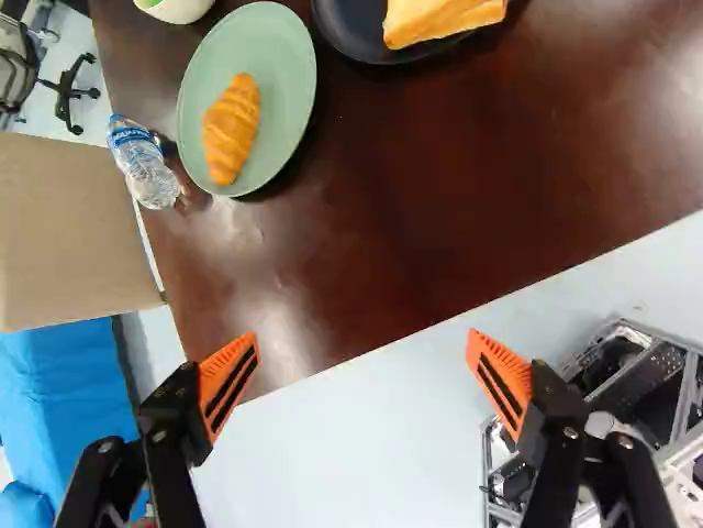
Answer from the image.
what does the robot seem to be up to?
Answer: it looks like it's getting ready to handle the food or dishes on the table, though the exact task isn't clear.
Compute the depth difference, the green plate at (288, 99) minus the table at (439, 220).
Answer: 67mm
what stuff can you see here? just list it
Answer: croissant, bread, plates, bottle, table, cardboard box, orange gripper tips
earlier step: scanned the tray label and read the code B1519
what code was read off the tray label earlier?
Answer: the code read off the label was B1519.
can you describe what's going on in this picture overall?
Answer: a shiny dark brown table holds a croissant on a pale green plate, some bread on a dark plate and a clear plastic bottle. two black arms with orange tips reach in from the bottom, with nothing held between them. around the table there's a pale floor, a cardboard box, something bright blue and a metal frame.
